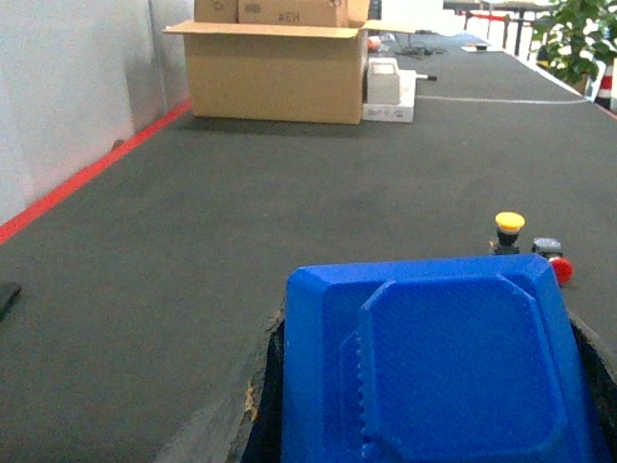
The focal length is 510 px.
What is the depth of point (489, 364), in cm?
7.4
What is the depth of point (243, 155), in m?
1.12
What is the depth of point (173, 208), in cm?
87.5
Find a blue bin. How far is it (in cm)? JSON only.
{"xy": [433, 373], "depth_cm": 7.2}
